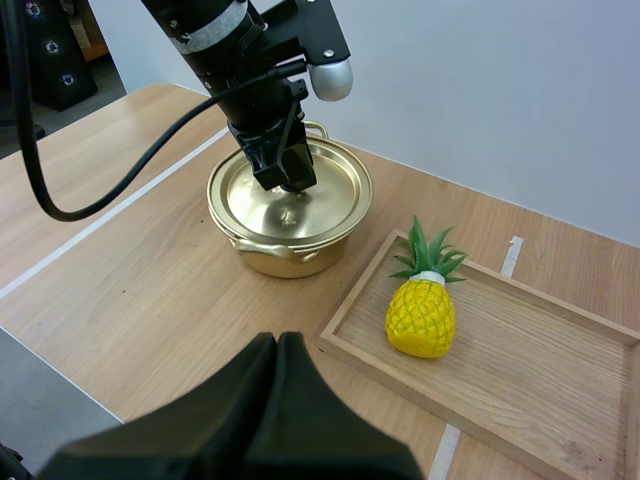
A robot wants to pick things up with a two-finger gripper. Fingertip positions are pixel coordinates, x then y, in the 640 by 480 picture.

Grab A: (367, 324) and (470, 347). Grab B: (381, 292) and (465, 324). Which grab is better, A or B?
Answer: B

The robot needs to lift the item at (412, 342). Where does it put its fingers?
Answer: [[395, 266], [464, 325]]

